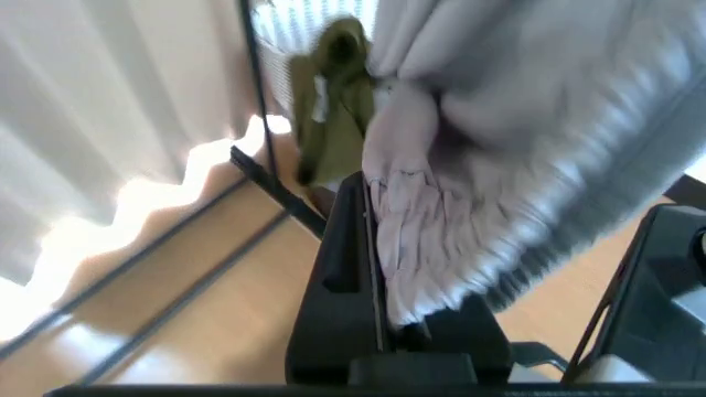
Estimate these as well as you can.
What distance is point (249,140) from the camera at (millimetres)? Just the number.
1022
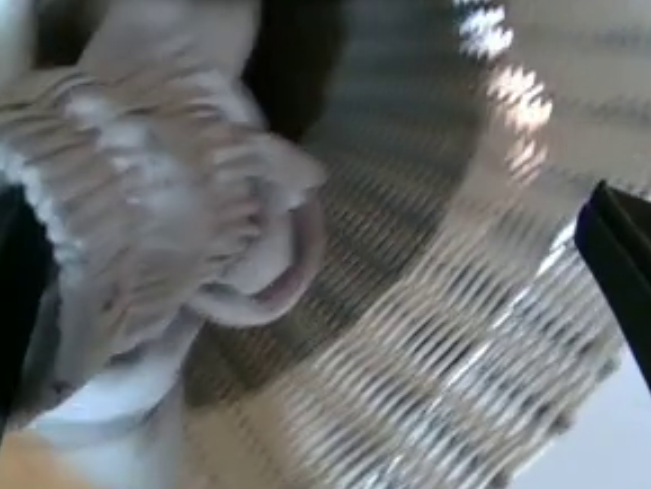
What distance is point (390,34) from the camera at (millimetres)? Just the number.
509
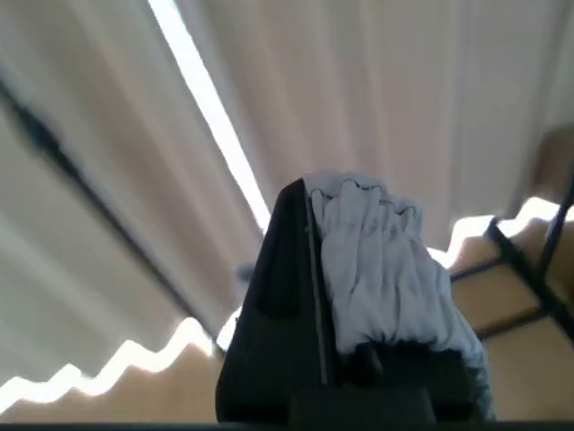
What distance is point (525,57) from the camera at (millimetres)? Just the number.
735
